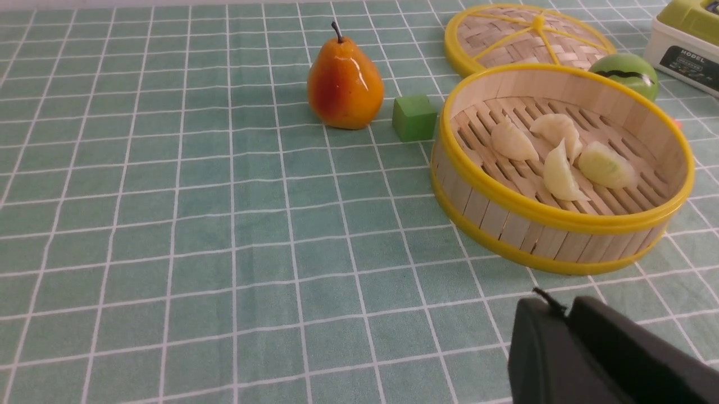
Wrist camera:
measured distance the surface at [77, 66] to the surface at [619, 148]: 61.0 centimeters
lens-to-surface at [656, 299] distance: 42.1 centimeters
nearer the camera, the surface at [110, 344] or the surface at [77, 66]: the surface at [110, 344]
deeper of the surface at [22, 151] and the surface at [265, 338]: the surface at [22, 151]
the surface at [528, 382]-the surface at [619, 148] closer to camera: the surface at [528, 382]
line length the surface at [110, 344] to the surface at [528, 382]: 34.1 centimeters
